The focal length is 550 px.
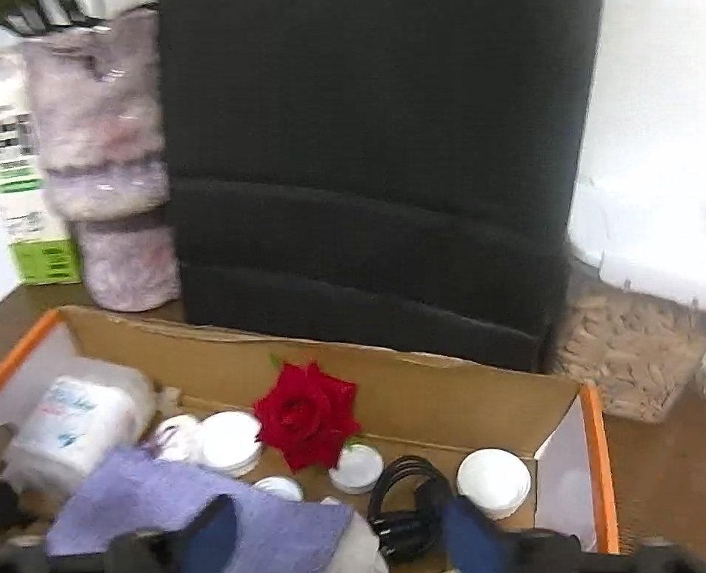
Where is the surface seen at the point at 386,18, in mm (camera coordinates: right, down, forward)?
(17, -134, 251)

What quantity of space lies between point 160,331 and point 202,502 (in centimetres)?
10.7

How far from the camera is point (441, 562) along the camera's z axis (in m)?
0.248

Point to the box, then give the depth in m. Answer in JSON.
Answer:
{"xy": [601, 456], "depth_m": 0.224}

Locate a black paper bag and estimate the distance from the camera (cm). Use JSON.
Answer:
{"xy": [381, 124], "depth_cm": 28.2}

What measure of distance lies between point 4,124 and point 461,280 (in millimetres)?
383

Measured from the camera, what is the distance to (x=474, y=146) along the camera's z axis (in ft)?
0.882

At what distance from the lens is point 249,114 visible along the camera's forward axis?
0.305 metres

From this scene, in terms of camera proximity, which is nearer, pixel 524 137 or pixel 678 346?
pixel 524 137

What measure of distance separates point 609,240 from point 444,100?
0.120 meters

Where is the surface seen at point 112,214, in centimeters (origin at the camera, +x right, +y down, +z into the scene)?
(-16.9, -5.6, 36.5)

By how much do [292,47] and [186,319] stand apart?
0.219 m

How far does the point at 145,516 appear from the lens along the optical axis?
0.242m

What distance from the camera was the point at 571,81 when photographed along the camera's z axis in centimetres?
23.0

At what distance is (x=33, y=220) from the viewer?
1.422 feet

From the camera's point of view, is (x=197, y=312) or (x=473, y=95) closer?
(x=473, y=95)

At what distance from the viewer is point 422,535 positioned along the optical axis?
0.252m

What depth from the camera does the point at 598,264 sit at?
0.914ft

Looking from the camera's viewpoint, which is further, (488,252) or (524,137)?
(488,252)

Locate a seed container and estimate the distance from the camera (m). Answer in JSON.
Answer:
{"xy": [631, 352], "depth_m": 0.304}

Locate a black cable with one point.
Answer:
(407, 508)
